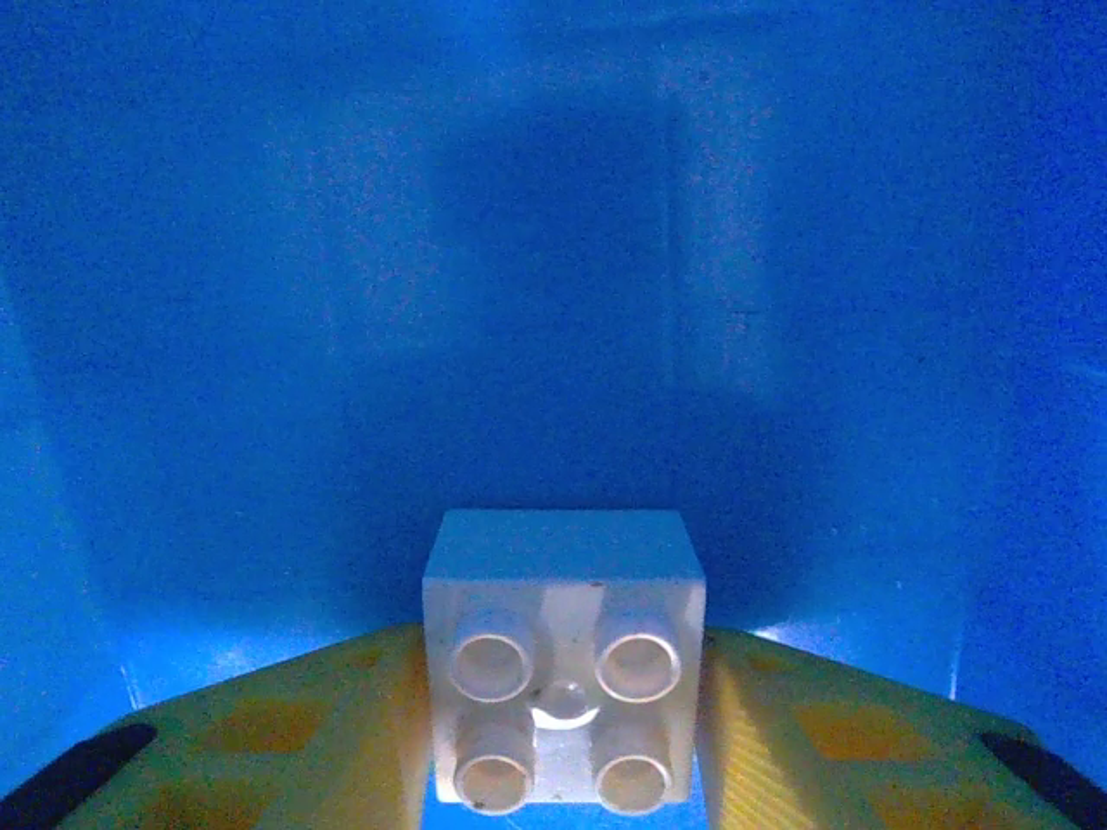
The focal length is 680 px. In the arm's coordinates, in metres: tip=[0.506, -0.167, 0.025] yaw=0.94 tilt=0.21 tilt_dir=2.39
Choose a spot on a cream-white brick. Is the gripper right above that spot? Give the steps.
Cream-white brick: pixel (563, 683)
Going straight down, the gripper lands at: (562, 661)
Offset right in the image: about 0.000 m
Offset up in the image: about 0.005 m, after correcting for the viewing angle (in raw pixels, the point is below the landing spot)
Image right, in the arm's axes = (cos(yaw), sin(yaw)) = (cos(0.94), sin(0.94)) = (0.590, 0.808)
Image up, in the arm's axes = (-sin(yaw), cos(yaw)) = (-0.808, 0.590)
Move = offset right * image right + offset up * image up = 0.000 * (0.590, 0.808) + 0.005 * (-0.808, 0.590) = (-0.004, 0.003) m
Goal = tip + move = (0.506, -0.167) + (-0.004, 0.003) = (0.502, -0.164) m
Distance to move = sqrt((-0.004)^2 + 0.003^2) = 0.005 m
Lined up (within 0.02 m)? 0.005 < 0.02, so yes
